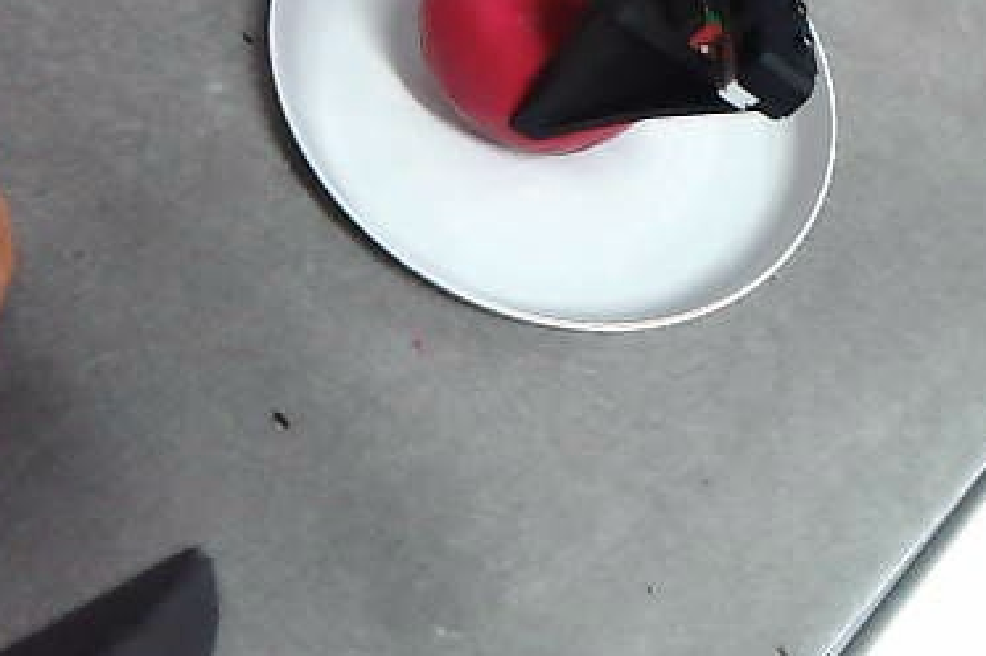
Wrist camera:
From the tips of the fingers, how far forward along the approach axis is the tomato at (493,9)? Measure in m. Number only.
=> 0.235
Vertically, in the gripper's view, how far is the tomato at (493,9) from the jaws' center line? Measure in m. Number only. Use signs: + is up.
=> +0.026
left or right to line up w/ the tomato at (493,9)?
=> left
